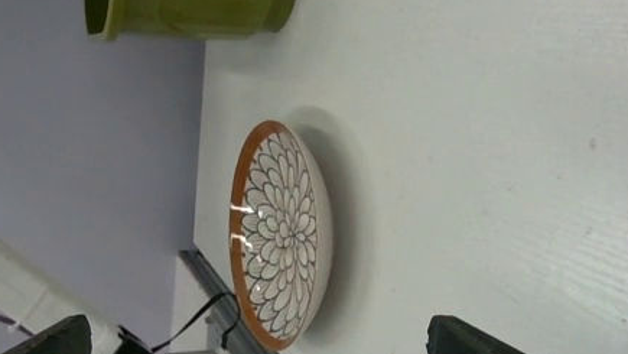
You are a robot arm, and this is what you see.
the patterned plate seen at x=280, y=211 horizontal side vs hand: right
